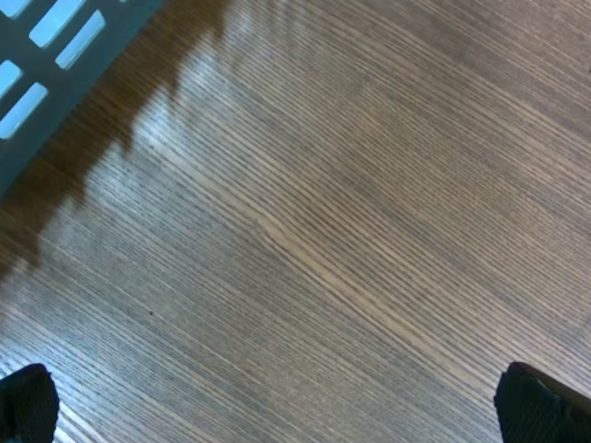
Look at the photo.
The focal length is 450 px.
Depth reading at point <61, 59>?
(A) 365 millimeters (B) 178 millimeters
(B) 178 millimeters

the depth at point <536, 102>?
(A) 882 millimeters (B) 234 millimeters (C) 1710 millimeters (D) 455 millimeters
(B) 234 millimeters

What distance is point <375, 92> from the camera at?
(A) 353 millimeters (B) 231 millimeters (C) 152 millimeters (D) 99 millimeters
(B) 231 millimeters

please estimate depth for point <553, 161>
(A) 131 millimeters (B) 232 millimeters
(B) 232 millimeters

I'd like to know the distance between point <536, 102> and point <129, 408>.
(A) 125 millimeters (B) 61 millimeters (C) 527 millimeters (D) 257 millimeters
(D) 257 millimeters

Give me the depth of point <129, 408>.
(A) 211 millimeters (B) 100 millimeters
(A) 211 millimeters

